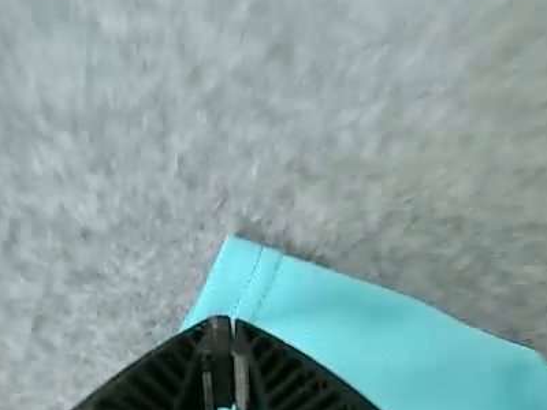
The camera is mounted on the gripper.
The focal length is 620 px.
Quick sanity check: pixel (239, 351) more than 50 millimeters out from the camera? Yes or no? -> yes
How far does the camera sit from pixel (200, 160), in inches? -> 8.1 inches
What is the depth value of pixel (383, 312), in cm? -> 20.1 centimeters
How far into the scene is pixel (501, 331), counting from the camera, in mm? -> 212 millimeters
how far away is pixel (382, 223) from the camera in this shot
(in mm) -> 210 millimeters
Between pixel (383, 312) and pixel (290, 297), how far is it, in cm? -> 3.0 centimeters
